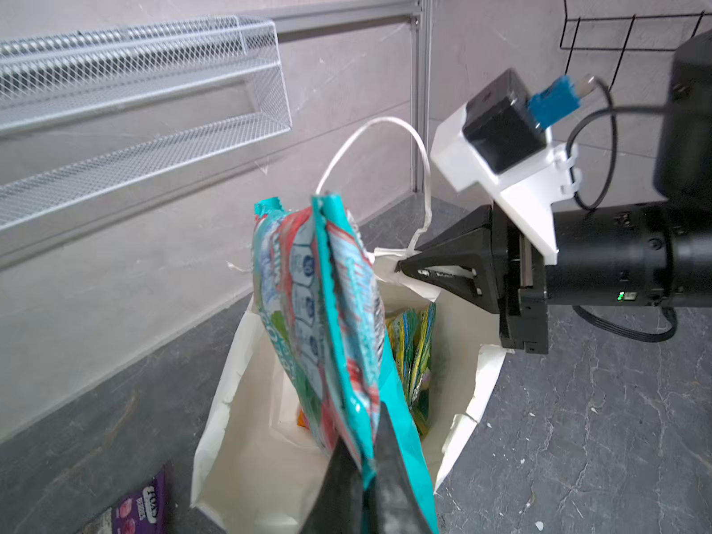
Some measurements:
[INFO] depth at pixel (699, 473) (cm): 32.6
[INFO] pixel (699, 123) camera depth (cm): 11.6
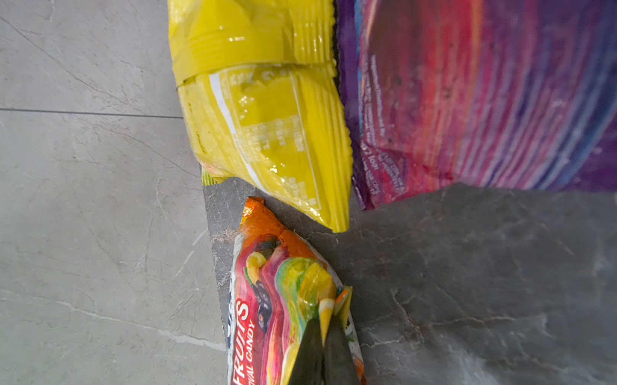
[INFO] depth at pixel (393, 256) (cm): 10.3
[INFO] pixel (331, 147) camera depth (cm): 8.1
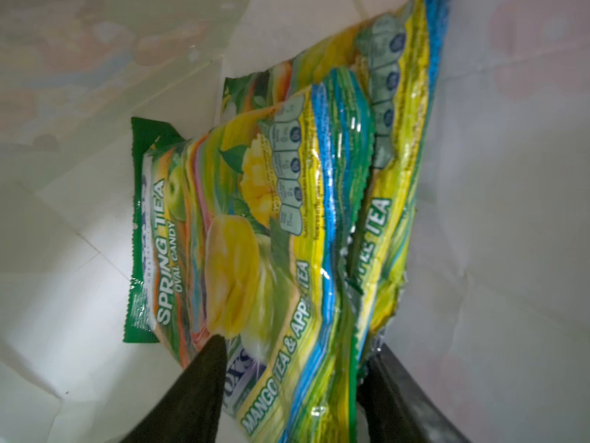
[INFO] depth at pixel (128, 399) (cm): 15.9
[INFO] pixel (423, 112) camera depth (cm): 6.6
